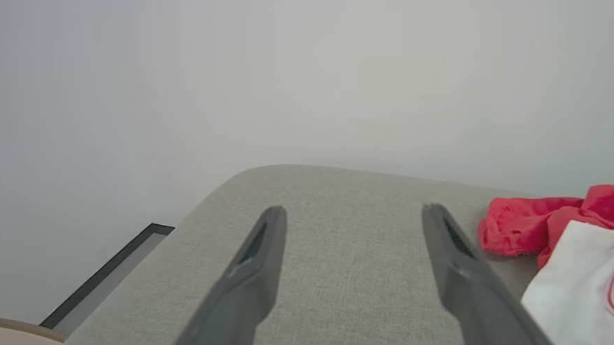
Would you say pixel (x=405, y=9) is behind pixel (x=224, y=66), depth-wise, from the camera's view? Reply YES or NO.

NO

Find a pale wall. Give the pixel, then the depth in inches.

(x=357, y=27), 19.7 inches

Looking at this photo, is pixel (x=571, y=302) or pixel (x=396, y=295) farther from where the picture was taken?

pixel (x=396, y=295)

